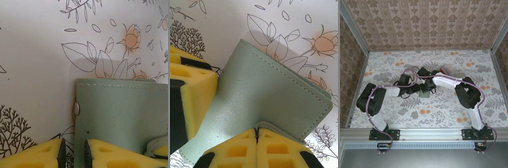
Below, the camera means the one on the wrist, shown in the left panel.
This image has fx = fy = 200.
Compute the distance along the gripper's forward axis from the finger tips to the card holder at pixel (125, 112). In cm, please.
2 centimeters
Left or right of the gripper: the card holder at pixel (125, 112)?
Right
